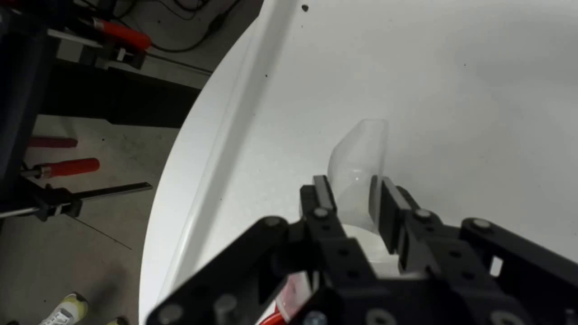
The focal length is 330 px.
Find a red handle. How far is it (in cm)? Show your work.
Position in the image: (79, 166)
Endpoints: (50, 170), (99, 163)
Size in pixels = √((99 − 50)² + (170 − 163)²) = 49 px
Physical size ≈ 7.4 cm
Distance = focal length × physical size / size in pixels = 330 × 7.4 / 49 = 49.8 cm
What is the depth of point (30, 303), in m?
1.65
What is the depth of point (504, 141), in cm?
26.9
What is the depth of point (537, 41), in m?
0.26
